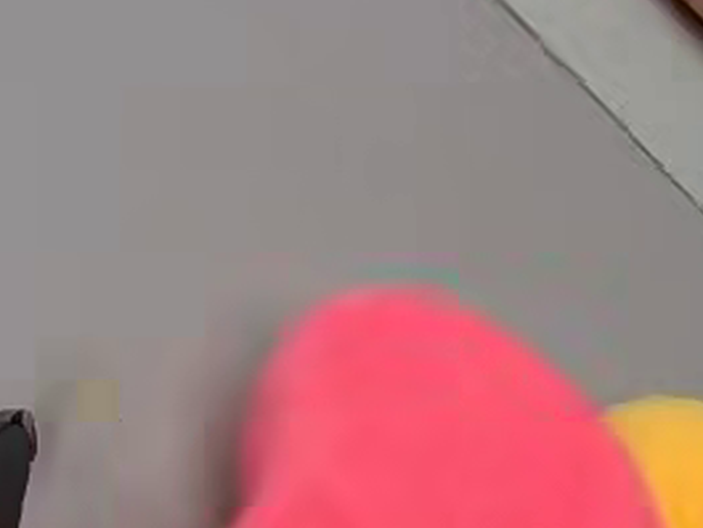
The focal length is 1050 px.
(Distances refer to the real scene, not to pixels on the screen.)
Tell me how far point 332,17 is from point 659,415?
0.14 metres

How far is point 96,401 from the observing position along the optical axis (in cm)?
18.4

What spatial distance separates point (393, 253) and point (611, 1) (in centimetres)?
19.9

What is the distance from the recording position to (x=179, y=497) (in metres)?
0.18

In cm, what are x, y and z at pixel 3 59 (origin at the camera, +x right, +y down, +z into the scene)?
(-7.0, -4.1, 21.3)

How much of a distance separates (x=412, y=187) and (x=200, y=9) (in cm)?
7.0

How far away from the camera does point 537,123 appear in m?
0.34

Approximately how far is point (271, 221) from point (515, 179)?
103mm

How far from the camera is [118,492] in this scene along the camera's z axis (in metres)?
0.18

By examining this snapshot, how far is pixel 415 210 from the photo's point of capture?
27.8cm

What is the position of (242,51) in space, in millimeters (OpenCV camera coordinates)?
(-27, -52, 264)

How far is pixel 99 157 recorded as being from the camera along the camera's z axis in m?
0.22

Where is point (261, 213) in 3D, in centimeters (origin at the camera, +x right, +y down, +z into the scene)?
(-2.1, -1.1, 23.8)

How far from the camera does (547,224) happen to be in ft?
1.04

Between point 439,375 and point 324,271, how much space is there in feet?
0.18

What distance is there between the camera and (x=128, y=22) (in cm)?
24.2

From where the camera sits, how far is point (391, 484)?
6.85 inches
